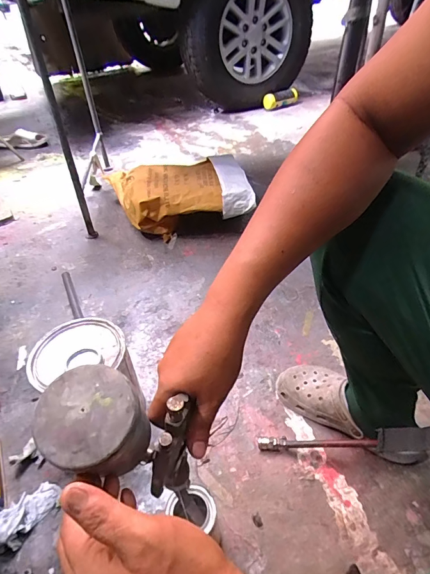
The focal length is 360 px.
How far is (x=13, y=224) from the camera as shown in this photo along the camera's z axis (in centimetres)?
134.9

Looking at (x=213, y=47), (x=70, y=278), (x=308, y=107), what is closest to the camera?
(x=70, y=278)

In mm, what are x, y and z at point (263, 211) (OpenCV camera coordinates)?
(49, -76, 367)

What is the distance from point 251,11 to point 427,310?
185.1 centimetres

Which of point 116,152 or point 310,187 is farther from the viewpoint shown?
point 116,152

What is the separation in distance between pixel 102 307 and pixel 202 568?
33.09 inches

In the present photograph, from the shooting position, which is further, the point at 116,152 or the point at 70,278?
the point at 116,152

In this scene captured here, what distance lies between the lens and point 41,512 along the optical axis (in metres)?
0.624

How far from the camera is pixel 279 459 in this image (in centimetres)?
67.4

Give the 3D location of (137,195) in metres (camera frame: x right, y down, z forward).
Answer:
(-0.251, -0.296, 1.169)

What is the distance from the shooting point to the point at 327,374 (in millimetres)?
755

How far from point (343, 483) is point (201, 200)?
819 millimetres

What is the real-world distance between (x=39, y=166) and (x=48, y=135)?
0.393 meters

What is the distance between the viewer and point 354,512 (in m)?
0.604

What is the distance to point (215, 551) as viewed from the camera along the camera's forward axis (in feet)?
0.737

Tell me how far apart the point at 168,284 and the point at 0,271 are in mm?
554

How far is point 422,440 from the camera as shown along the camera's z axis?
337mm

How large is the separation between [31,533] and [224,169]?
3.457ft

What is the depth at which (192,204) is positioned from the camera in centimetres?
110.8

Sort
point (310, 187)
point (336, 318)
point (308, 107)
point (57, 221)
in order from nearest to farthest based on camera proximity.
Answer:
point (310, 187) → point (336, 318) → point (57, 221) → point (308, 107)

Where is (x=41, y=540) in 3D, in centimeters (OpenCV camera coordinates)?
(-28.6, 41.8, 59.8)

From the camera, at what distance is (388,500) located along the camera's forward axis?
61.4cm

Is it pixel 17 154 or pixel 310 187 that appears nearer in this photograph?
pixel 310 187
